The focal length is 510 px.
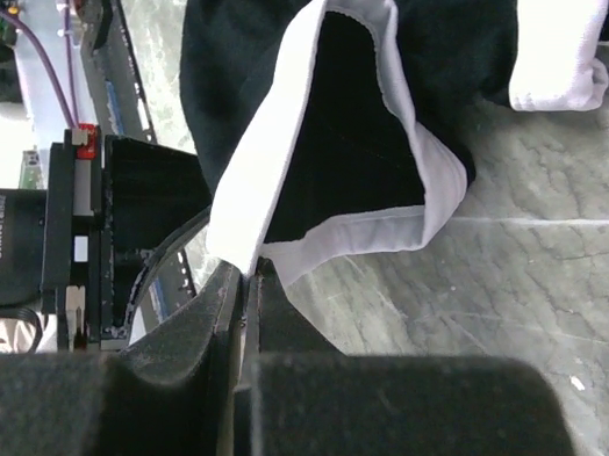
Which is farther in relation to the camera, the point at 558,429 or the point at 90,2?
the point at 90,2

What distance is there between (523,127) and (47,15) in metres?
0.735

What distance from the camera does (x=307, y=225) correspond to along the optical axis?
6.74 inches

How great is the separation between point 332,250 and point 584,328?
0.259ft

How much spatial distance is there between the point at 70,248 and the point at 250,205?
0.099 m

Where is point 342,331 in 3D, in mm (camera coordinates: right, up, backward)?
(17, -49, -244)

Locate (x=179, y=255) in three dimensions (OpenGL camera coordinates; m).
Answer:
(-0.099, -0.022, -0.393)

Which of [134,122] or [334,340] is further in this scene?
[134,122]

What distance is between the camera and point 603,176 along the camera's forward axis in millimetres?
145

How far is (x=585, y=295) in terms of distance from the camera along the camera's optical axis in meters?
0.153

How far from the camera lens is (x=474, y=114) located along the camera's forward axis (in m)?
0.174

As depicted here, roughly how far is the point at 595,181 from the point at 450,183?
1.56 inches

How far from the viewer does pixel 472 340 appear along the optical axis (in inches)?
7.34

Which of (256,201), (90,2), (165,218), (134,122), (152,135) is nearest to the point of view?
(256,201)

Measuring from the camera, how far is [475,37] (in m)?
0.150

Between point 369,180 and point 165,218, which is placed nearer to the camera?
point 369,180

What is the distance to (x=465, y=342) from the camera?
0.188 metres

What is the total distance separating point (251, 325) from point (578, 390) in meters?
0.116

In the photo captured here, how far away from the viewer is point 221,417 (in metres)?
0.062

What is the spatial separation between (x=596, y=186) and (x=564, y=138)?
0.054 ft

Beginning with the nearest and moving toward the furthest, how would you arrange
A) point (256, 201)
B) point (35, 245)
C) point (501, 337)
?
1. point (256, 201)
2. point (501, 337)
3. point (35, 245)

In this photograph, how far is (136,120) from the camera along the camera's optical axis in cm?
44.0

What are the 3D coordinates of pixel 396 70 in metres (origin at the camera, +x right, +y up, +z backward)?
(0.028, 0.048, -0.154)
